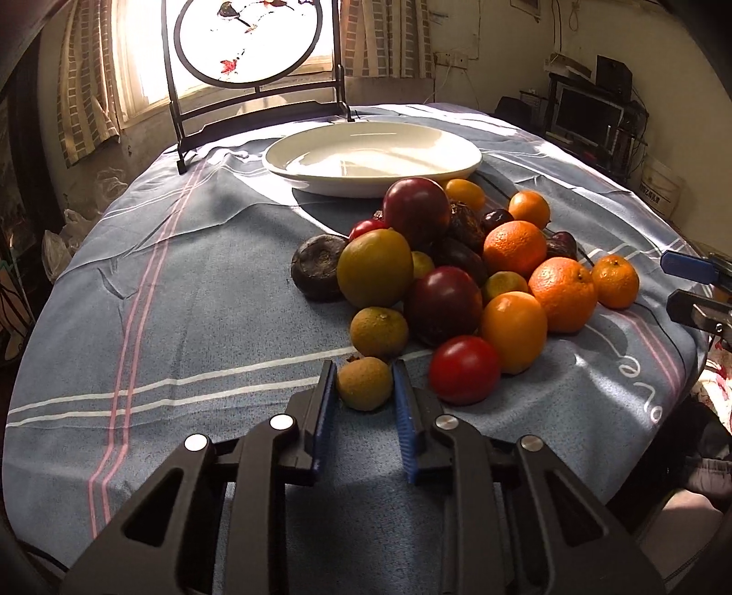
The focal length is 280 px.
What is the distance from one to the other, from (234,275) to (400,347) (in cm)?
13.0

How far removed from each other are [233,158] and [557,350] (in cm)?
45.8

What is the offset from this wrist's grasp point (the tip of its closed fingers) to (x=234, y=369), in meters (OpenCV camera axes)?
(-0.067, 0.001, 0.002)

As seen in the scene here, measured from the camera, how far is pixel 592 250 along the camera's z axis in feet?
0.611

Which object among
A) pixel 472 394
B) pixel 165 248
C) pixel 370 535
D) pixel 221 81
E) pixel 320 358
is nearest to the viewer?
pixel 370 535

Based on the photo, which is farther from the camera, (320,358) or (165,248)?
(165,248)

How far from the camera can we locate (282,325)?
0.153 metres

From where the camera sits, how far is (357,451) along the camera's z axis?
0.096m

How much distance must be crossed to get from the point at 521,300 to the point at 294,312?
12.1cm

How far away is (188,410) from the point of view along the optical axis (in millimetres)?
113

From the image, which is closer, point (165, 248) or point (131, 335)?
point (131, 335)

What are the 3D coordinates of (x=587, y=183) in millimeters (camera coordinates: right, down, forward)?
(373, -195, 328)

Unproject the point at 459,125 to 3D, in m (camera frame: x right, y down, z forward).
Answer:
(0.226, -0.413, 0.542)

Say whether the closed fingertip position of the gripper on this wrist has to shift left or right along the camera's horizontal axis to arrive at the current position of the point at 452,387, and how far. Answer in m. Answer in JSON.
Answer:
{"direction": "right", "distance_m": 0.036}

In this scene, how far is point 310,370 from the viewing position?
0.436 ft

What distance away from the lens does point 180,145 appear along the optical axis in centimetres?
39.5

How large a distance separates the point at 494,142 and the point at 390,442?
563 millimetres

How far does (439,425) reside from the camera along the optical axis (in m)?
0.074

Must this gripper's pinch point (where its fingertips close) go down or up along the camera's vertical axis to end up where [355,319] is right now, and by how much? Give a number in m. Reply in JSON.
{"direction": "up", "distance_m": 0.026}

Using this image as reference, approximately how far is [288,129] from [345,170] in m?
0.361

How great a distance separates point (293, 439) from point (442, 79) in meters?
1.562

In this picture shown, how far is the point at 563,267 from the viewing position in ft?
0.409

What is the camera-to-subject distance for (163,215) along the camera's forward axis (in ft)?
0.865

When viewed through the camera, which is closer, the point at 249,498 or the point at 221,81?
the point at 249,498

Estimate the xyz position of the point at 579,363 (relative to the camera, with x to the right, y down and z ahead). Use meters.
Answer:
(0.106, 0.031, 0.106)

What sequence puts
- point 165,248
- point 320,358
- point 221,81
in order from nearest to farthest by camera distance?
1. point 320,358
2. point 165,248
3. point 221,81

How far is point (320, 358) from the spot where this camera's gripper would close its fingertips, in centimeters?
2.3
